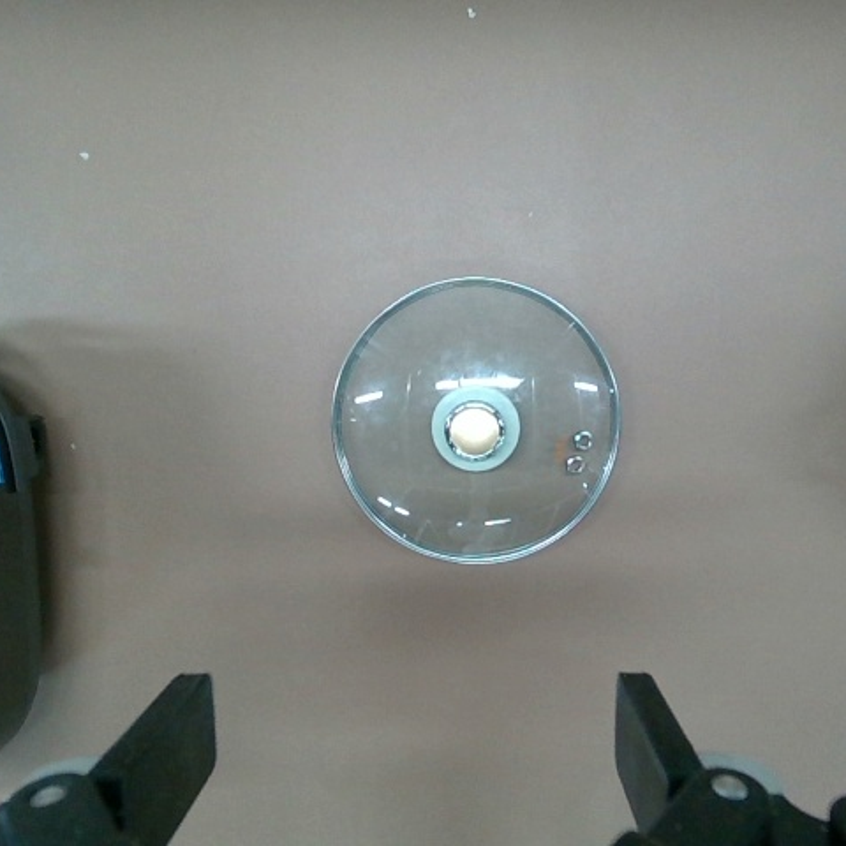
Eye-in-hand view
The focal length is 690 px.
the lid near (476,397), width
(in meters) ~0.237 m
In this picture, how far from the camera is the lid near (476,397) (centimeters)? ~54.0 cm
